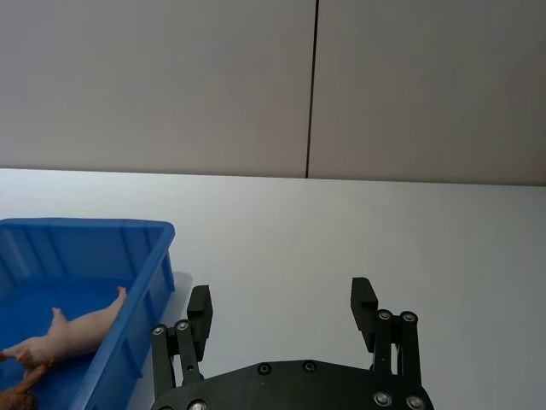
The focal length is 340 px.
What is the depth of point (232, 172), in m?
0.578
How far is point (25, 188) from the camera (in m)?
0.527
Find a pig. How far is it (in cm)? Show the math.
Pixel: (74, 337)
Edges: (56, 307), (73, 357)
Span in pixels = √((73 - 56)² + (357 - 307)²) = 53 px
Real span ≈ 4.5 cm
Distance = focal length × real span / span in pixels = 340 × 4.5 / 53 = 28.9 cm
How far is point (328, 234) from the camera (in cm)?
43.1
